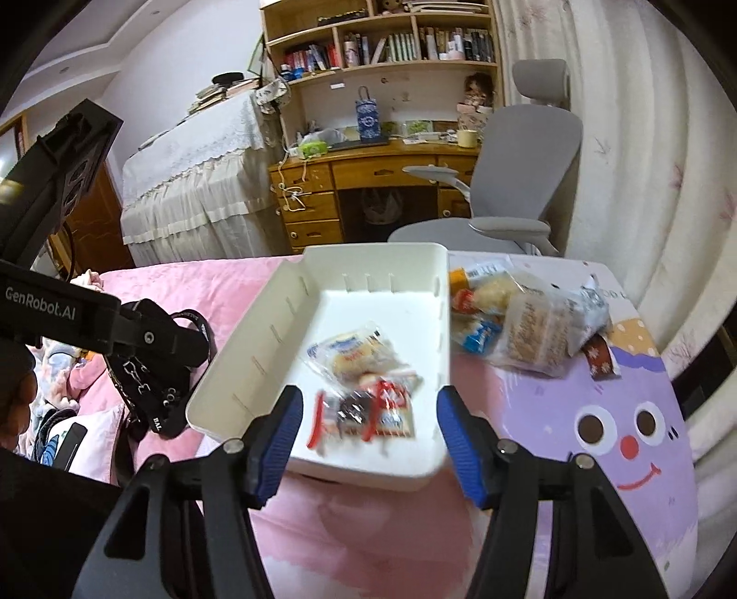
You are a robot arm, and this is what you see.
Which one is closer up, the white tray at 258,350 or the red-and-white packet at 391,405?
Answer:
the red-and-white packet
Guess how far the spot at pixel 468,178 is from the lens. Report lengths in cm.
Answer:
about 107.9 cm
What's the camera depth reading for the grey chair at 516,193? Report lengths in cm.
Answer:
about 73.6 cm
